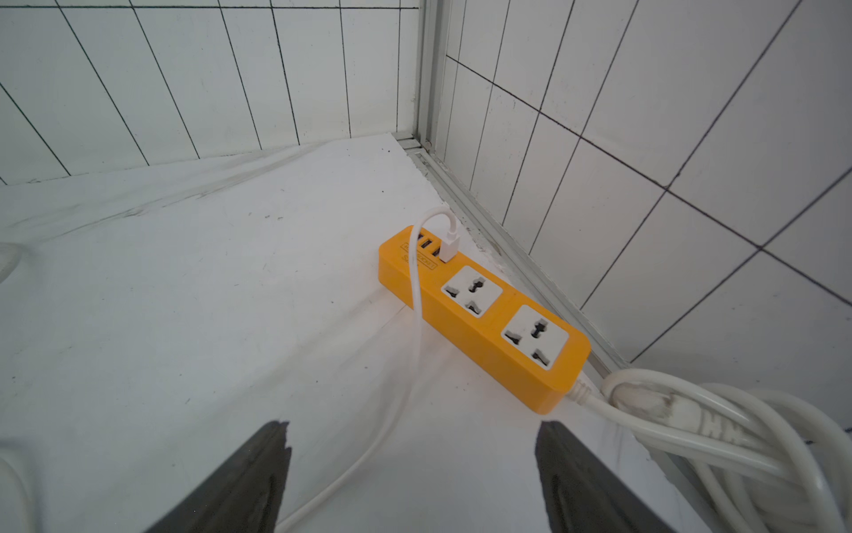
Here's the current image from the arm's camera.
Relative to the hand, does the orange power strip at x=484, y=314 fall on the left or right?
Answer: right
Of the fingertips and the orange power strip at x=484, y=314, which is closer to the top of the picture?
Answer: the orange power strip at x=484, y=314
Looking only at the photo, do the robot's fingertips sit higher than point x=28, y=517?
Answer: yes
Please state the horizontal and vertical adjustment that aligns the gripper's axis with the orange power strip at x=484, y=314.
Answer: 4.5 cm right, 3.2 cm down
